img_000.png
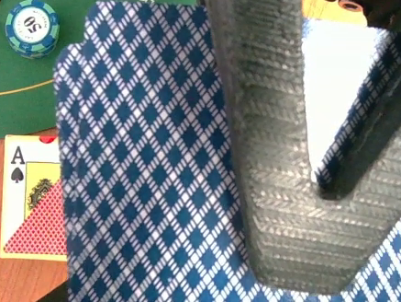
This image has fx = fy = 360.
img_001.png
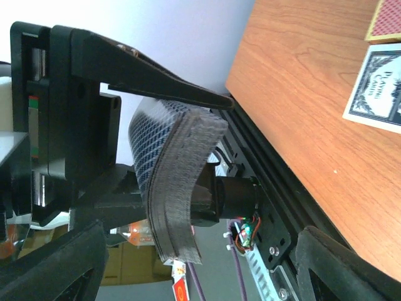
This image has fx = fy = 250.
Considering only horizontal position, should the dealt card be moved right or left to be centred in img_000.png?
Right.
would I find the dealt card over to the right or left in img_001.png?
Right.
